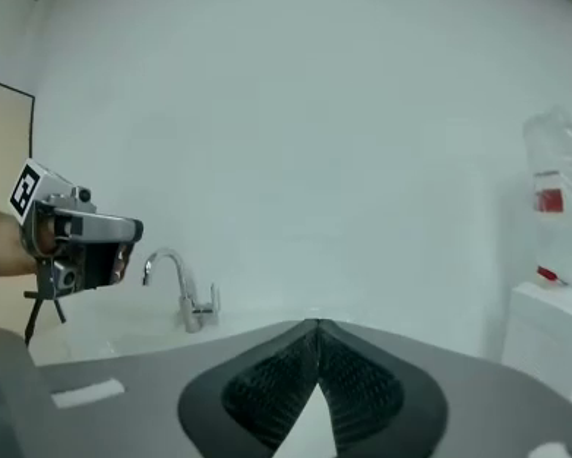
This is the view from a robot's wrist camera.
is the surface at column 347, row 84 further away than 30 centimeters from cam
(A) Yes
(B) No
A

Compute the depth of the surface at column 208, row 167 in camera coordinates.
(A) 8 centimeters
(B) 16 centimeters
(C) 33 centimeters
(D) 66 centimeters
D

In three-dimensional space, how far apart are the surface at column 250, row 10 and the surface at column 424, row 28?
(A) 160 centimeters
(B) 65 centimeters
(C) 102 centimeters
B

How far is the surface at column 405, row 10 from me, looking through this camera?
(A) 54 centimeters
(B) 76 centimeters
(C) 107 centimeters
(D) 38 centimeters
A

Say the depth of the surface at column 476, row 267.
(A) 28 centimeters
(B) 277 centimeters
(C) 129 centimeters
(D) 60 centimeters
D

